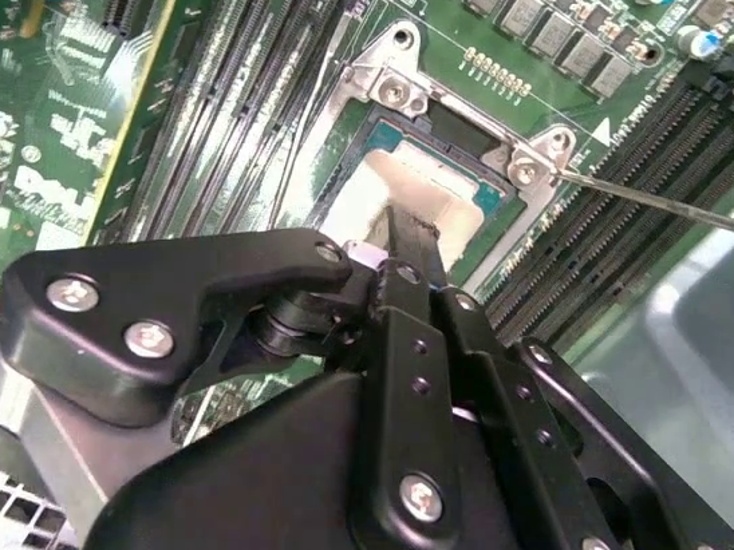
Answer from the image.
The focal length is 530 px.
Need depth of the spot at (x=607, y=489) from the camera.
A. 7.2 inches
B. 4.1 inches
B.
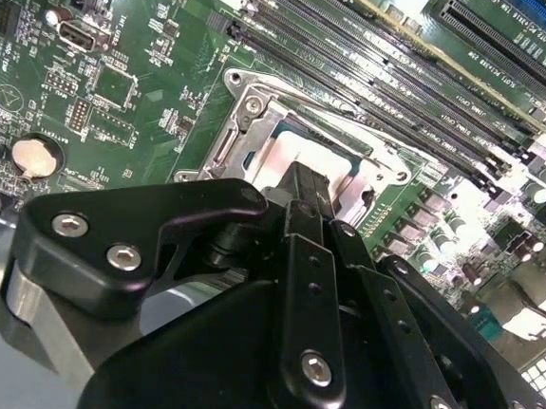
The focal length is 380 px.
Need depth of the spot at (x=69, y=258) from the camera.
A. 4.2 inches
B. 2.6 inches
B.
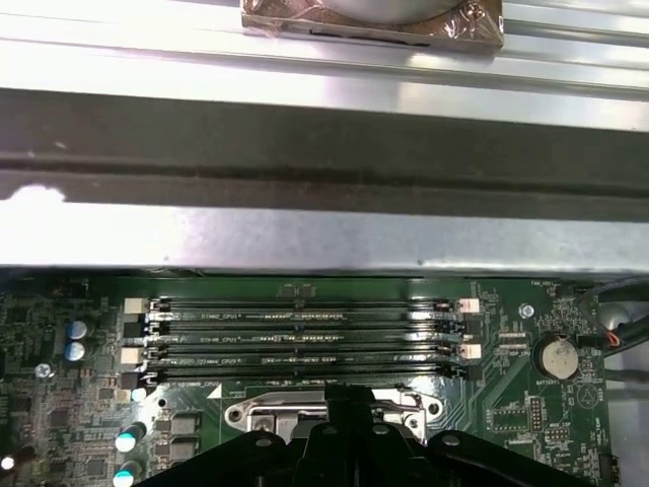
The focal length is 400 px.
Need depth of the spot at (x=465, y=39) from the camera.
A. 9.5 inches
B. 5.5 inches
A.
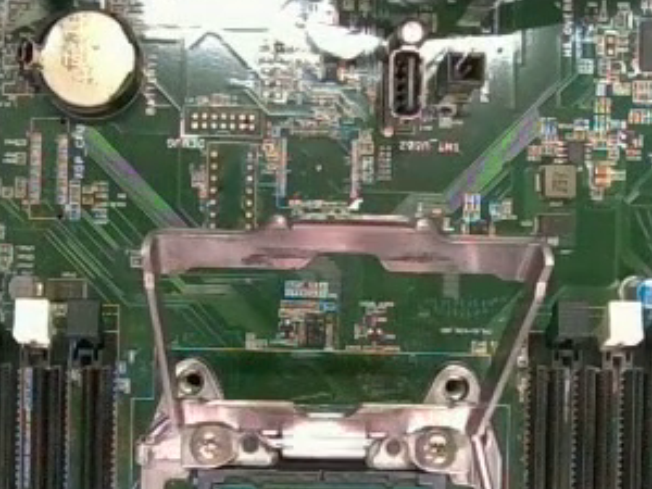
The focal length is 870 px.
Need depth of the spot at (x=592, y=277) from the camera.
A. 7.4 inches
B. 3.5 inches
A.
